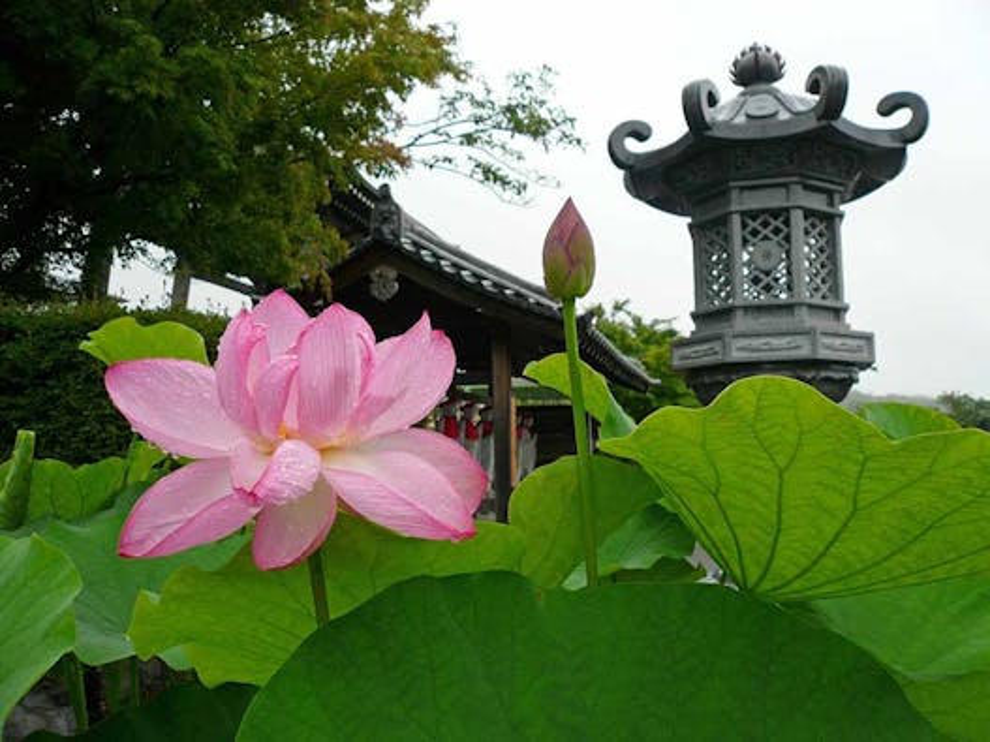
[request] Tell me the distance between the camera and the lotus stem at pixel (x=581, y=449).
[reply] Roughly 1.13 m.
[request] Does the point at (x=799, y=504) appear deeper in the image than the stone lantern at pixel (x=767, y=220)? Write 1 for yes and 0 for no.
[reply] 0
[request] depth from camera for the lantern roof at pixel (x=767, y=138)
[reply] Roughly 3.97 m.
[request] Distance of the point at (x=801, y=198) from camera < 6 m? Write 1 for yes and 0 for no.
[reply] 1
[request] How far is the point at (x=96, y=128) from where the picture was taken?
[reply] Roughly 5.22 m.
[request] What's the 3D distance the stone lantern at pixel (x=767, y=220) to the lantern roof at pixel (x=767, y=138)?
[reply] Roughly 0.24 m.
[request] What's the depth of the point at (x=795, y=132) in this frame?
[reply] Roughly 3.96 m.
